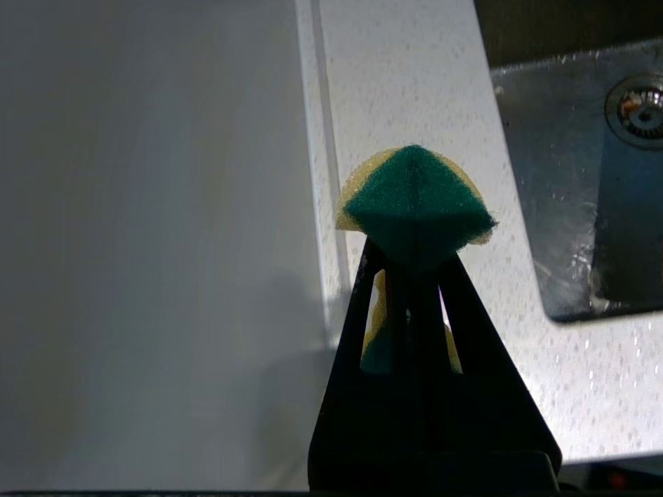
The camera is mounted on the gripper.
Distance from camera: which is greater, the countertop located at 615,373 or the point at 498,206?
point at 498,206

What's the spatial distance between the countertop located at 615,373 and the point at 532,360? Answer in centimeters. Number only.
6.2

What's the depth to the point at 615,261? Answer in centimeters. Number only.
54.9

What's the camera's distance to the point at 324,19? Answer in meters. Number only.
0.482

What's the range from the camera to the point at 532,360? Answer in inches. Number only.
13.4

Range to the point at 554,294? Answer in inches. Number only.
21.7

